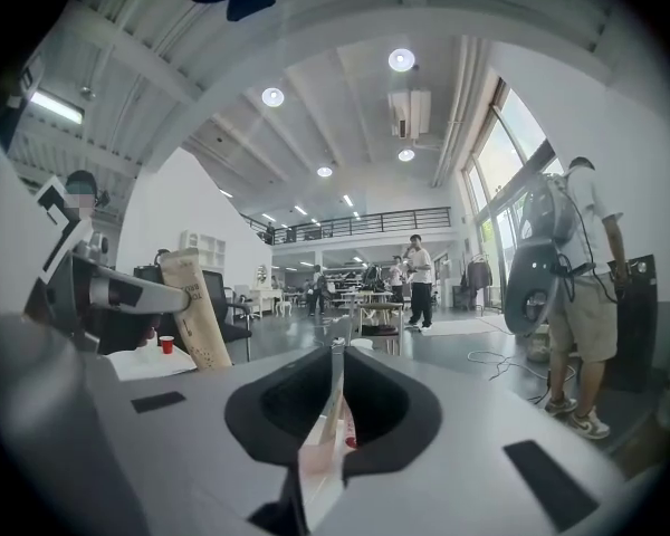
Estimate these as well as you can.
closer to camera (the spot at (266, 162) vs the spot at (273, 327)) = spot at (273, 327)
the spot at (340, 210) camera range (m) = 7.7
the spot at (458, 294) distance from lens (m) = 4.2
